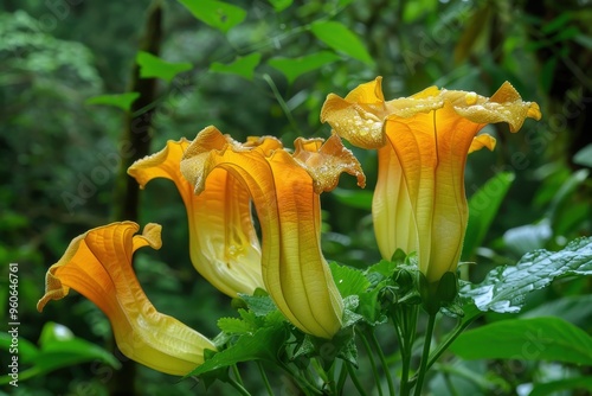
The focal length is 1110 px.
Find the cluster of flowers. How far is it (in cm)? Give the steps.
Position in the image: (290, 212)
Edge pixels: (38, 308), (535, 109)
Apparent size = √((535 − 38)² + (308 − 109)²) = 535 px
Physical size ≈ 30.3 cm
Distance from the camera = focal length × physical size / apparent size = 1110 × 30.3 / 535 = 62.9 cm
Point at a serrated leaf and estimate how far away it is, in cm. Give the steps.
Position in the image: (248, 350)
Edge pixels: (188, 375), (287, 333)
Apparent size = √((287 − 188)² + (375 − 333)²) = 108 px
Physical size ≈ 5.8 cm
Distance from the camera = focal length × physical size / apparent size = 1110 × 5.8 / 108 = 59.6 cm
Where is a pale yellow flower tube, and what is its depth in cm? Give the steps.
Position in the image: (423, 160)
Edge pixels: (425, 89), (428, 279)
Apparent size = √((428 − 425)² + (279 − 89)²) = 190 px
Physical size ≈ 10.7 cm
Distance from the camera = focal length × physical size / apparent size = 1110 × 10.7 / 190 = 62.5 cm
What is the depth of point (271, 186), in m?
0.599
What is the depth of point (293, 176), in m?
0.593
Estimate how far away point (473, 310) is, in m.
0.655
